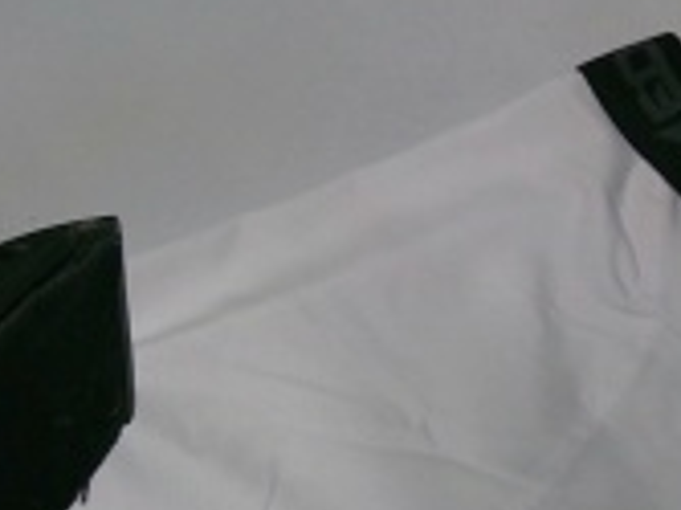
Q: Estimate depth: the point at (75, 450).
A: I'd say 3.1 in.
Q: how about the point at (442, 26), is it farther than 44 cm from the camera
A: no
